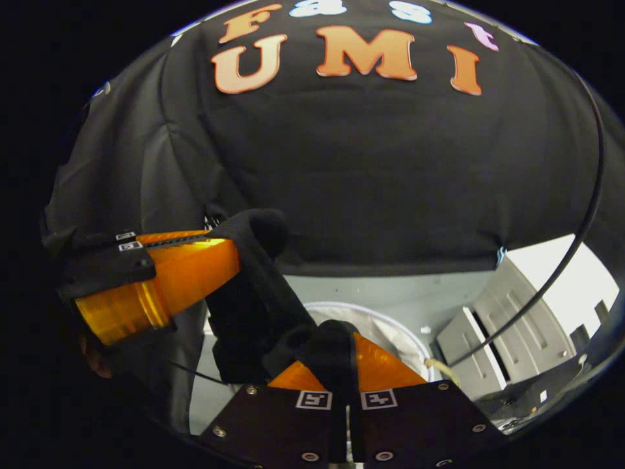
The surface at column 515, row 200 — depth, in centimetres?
Estimated at 72.1 centimetres.
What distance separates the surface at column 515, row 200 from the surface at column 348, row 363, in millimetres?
~1281 millimetres
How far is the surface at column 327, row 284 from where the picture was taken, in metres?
1.099 metres from the camera.
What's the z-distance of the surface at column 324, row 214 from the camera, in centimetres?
The depth is 93.6 centimetres.
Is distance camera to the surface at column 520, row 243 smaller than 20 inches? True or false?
False
